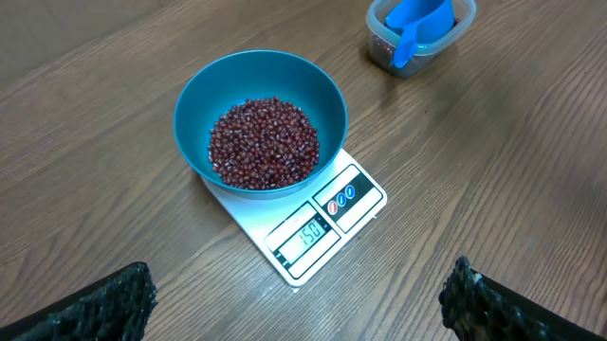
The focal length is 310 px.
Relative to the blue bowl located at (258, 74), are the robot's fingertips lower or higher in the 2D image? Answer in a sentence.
In the 2D image, the robot's fingertips appear lower than the blue bowl located at (258, 74).
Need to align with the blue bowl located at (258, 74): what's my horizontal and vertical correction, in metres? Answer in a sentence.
Relative to where the gripper currently aims, the blue bowl lies 0.053 meters to the left and 0.017 meters up.
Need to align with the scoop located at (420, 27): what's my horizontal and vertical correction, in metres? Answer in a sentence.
Relative to where the gripper currently aims, the scoop located at (420, 27) lies 0.150 meters to the right and 0.065 meters up.
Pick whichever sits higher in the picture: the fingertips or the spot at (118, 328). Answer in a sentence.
In the picture, the fingertips appear higher than the spot at (118, 328).
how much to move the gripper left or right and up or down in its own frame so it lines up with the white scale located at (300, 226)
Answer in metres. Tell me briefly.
You'd move 0.005 meters to the left and 0.129 meters down.
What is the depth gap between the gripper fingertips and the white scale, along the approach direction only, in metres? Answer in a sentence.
Along where the gripper points, the separation between its tips and the white scale is 0.204 meters.
